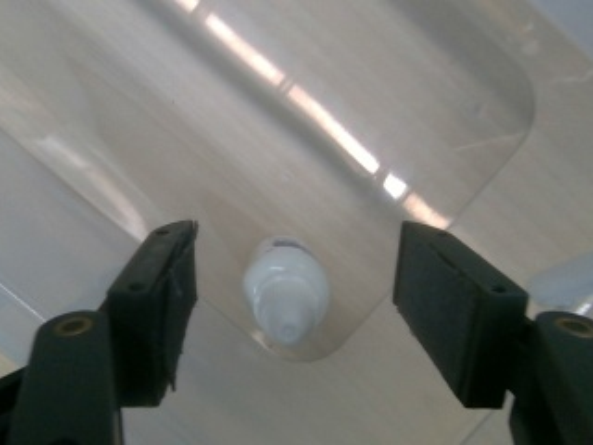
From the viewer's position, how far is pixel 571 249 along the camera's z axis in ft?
0.654

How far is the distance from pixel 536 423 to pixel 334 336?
0.130 m

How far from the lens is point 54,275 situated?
18.1 centimetres

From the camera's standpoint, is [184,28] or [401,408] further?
[401,408]

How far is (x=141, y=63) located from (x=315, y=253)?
0.384 feet

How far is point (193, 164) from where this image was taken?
0.181 metres

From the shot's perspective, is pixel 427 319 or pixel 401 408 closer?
pixel 427 319

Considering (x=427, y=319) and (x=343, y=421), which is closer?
(x=427, y=319)

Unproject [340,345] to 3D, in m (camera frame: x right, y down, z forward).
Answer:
(0.020, 0.059, 0.195)

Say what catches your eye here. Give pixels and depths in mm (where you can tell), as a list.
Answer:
- small white bottle (286, 288)
- box floor (173, 147): 180 mm

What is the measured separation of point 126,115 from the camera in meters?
0.177

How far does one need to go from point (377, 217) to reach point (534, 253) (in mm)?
76

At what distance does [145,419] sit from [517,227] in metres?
0.200

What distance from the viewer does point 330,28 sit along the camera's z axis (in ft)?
0.594

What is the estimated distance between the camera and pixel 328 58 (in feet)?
0.597

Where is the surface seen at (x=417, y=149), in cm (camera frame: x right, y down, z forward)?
(5.5, -3.3, 18.9)

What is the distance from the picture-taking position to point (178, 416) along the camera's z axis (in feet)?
0.632

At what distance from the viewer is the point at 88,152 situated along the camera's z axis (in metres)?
0.177
